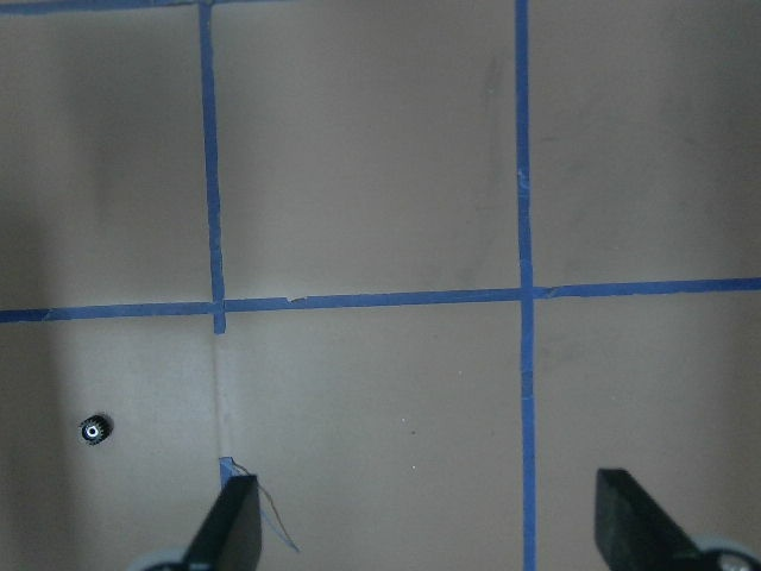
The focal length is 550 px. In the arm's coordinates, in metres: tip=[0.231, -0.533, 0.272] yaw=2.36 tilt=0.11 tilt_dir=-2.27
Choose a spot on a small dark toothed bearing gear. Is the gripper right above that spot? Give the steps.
Small dark toothed bearing gear: pixel (96, 428)
Going straight down, the gripper lands at: (402, 357)
Offset right in the image ≈ -0.247 m
Offset up in the image ≈ -0.052 m
Image right, in the arm's axes = (cos(yaw), sin(yaw)) = (cos(2.36), sin(2.36)) = (-0.710, 0.704)
Image up, in the arm's axes = (-sin(yaw), cos(yaw)) = (-0.704, -0.710)
Move = offset right × image right + offset up × image up = -0.247 × (-0.710, 0.704) + (-0.052) × (-0.704, -0.710) = (0.212, -0.137) m
New position = tip + move = (0.231, -0.533) + (0.212, -0.137) = (0.443, -0.670) m
Distance to move = √(0.212² + (-0.137)²) = 0.252 m
Lined up (within 0.02 m)? 0.252 ≥ 0.02, so no
